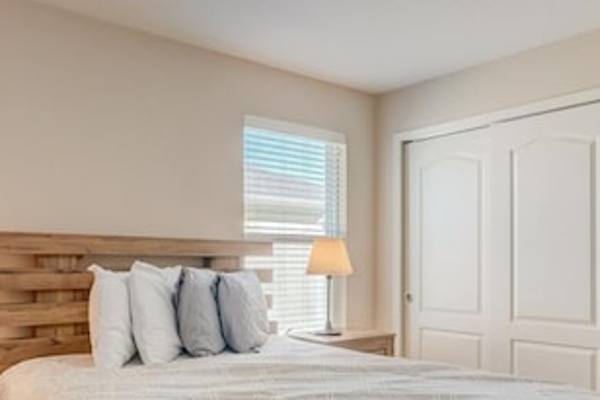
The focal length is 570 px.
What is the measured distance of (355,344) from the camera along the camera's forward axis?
344 centimetres

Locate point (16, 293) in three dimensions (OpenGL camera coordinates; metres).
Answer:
(-1.33, -0.44, -2.60)

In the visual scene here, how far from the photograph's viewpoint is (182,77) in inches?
132

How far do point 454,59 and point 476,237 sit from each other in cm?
112

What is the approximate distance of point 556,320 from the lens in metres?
3.35

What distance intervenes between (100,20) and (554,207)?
2.71 meters

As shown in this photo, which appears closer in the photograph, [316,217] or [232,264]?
[232,264]

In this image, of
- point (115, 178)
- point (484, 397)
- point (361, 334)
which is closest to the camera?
point (484, 397)

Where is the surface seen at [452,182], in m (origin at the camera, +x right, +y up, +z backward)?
(1.02, 0.10, -3.96)

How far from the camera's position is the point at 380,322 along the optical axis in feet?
14.0

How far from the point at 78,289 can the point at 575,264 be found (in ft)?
8.82

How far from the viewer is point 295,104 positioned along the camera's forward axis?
3.95 m

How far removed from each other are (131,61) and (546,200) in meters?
2.48

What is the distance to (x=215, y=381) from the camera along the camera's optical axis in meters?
1.97

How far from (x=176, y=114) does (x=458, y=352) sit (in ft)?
7.77

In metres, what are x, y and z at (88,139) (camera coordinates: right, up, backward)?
(-1.09, 0.30, -2.95)

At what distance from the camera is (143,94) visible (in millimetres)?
3186

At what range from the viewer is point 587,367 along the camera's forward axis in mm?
3201

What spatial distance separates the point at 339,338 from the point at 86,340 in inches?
57.9

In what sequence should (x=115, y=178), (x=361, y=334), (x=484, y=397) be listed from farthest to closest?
(x=361, y=334) → (x=115, y=178) → (x=484, y=397)

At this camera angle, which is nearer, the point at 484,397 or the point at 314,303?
the point at 484,397

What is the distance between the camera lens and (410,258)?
4.19 m

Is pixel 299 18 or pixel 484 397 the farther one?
pixel 299 18
